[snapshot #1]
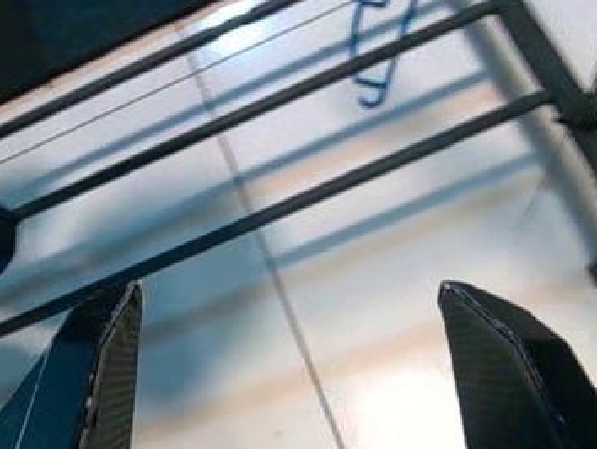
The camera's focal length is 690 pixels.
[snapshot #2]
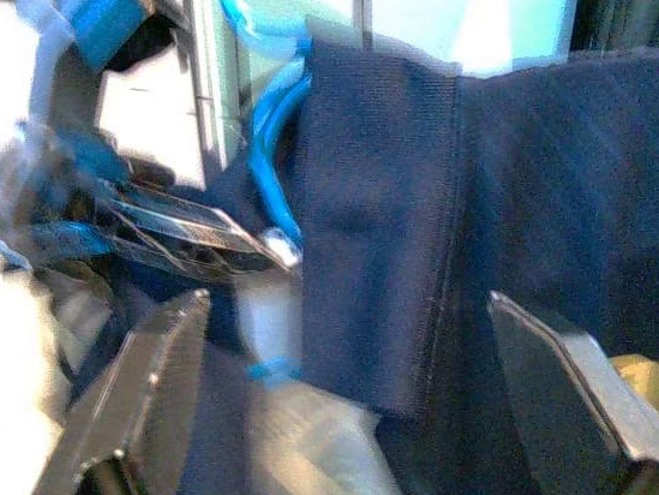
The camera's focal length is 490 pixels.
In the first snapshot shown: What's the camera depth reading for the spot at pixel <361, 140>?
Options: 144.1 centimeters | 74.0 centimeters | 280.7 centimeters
74.0 centimeters
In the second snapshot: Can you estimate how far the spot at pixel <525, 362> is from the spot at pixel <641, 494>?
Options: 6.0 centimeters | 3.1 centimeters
3.1 centimeters
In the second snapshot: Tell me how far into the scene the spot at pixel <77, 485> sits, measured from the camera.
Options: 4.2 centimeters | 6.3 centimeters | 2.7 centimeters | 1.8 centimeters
6.3 centimeters
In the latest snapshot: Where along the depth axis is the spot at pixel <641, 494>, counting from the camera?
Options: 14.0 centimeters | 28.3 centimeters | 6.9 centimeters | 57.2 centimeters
6.9 centimeters
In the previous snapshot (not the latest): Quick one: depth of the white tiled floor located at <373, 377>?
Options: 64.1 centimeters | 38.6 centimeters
64.1 centimeters
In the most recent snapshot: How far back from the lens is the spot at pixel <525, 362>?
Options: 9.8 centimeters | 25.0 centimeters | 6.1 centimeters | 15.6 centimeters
9.8 centimeters
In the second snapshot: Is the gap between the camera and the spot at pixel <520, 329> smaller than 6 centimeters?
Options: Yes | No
No
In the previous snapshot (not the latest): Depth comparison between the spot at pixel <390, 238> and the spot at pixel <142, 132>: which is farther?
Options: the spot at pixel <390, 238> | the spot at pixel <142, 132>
the spot at pixel <142, 132>
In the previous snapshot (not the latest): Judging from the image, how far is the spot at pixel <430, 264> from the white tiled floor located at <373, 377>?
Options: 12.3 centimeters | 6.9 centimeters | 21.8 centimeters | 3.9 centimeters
12.3 centimeters
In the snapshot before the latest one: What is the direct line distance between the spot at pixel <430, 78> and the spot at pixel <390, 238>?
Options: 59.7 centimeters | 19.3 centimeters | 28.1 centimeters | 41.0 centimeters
19.3 centimeters
